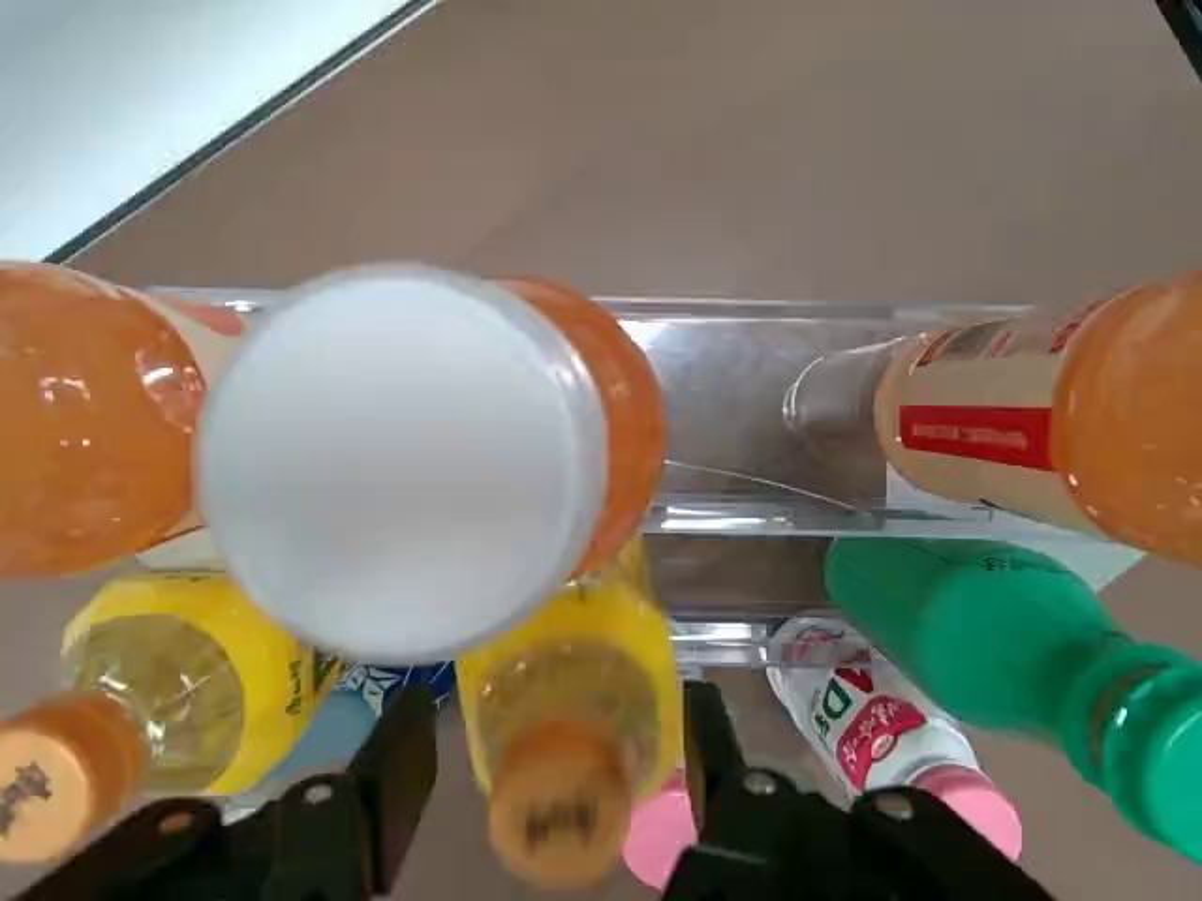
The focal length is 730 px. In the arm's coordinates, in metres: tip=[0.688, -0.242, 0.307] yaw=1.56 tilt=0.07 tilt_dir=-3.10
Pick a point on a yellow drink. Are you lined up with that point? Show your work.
Yellow drink: pixel (562, 706)
Where the gripper would land: (563, 708)
Offset right in the picture ≈ 0.001 m
Offset up in the picture ≈ 0.005 m
Picture right, in the arm's axes = (cos(yaw), sin(yaw)) = (cos(1.56), sin(1.56)) = (0.011, 1.000)
Picture up, in the arm's axes = (-sin(yaw), cos(yaw)) = (-1.000, 0.011)
Move = offset right × picture right + offset up × picture up = 0.001 × (0.011, 1.000) + 0.005 × (-1.000, 0.011) = (-0.005, 0.001) m
Target = tip + move = (0.688, -0.242) + (-0.005, 0.001) = (0.683, -0.241) m
Distance to move = √((-0.005)² + 0.001²) = 0.005 m
Lined up (within 0.02 m)? 0.005 < 0.02, so yes
